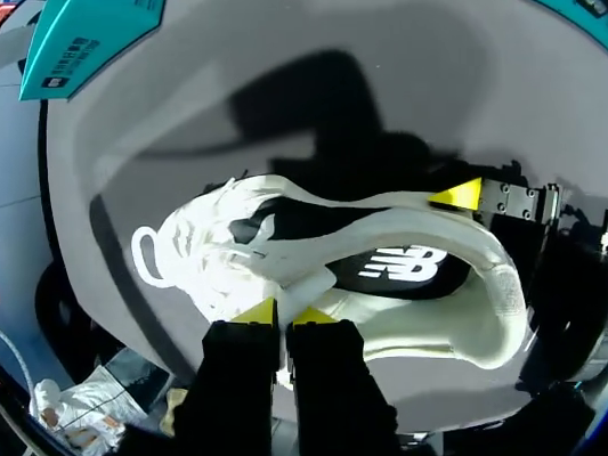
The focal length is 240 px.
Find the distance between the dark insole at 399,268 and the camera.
Somewhere near 0.153 m.

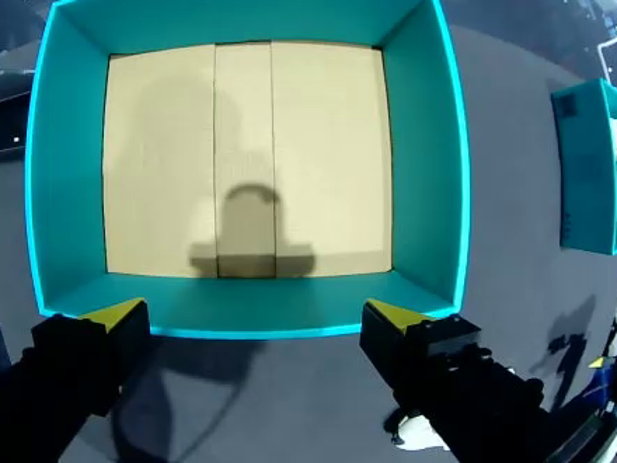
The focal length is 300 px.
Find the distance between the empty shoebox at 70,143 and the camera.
Somewhere near 0.218 m.

